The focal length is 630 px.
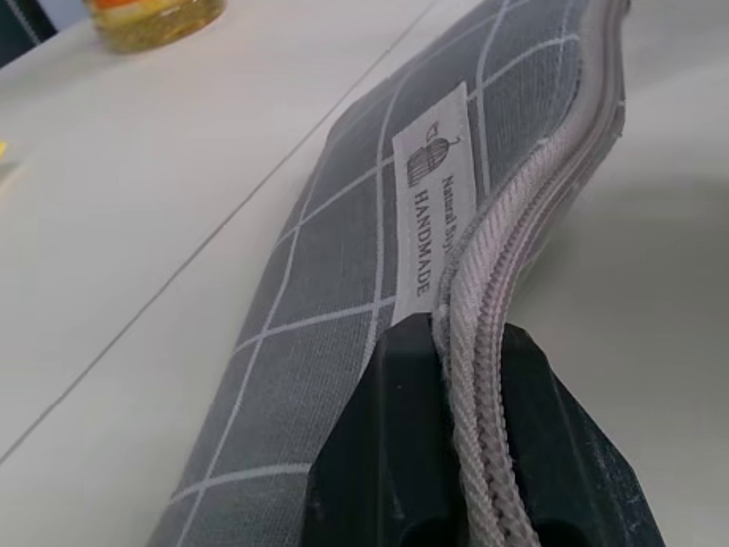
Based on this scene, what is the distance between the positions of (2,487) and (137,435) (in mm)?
42

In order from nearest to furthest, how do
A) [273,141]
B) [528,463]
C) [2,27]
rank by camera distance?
1. [528,463]
2. [273,141]
3. [2,27]

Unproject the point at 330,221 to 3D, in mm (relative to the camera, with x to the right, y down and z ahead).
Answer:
(-10, -15, 181)

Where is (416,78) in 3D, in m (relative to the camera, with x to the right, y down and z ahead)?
(0.015, -0.057, 0.185)

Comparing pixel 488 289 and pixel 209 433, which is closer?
pixel 488 289

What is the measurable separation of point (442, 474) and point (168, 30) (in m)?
0.476

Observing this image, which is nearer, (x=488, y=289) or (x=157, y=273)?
(x=488, y=289)

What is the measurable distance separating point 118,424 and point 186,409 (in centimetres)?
2.3

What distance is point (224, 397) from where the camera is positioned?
0.558ft

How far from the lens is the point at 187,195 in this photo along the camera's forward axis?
0.925 ft

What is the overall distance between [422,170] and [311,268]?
0.042m

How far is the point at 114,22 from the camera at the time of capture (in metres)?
0.464

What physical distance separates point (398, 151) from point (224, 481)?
94 mm

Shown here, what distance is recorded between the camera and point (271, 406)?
0.143m

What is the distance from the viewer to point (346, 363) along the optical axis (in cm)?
13.5

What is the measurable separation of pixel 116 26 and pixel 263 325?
38.1cm

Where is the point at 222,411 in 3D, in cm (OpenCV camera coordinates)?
(-3.7, 3.6, 16.5)

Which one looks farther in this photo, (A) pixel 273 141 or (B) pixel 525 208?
(A) pixel 273 141

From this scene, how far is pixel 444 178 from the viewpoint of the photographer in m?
0.144

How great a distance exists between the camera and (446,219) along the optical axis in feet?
0.437

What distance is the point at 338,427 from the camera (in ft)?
0.228

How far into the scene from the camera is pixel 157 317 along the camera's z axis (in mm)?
220

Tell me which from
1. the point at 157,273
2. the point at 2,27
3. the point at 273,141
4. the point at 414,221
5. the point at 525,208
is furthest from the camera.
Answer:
the point at 2,27
